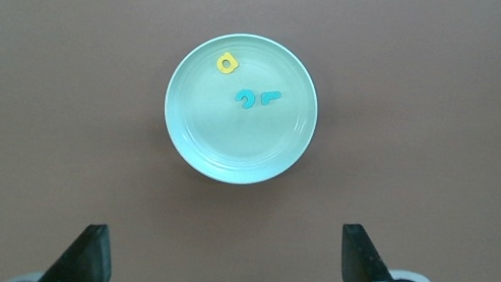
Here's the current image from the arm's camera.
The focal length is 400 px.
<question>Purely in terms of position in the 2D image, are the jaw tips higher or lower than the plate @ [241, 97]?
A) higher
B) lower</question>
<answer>B</answer>
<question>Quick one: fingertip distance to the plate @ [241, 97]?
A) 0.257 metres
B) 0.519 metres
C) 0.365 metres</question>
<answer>C</answer>
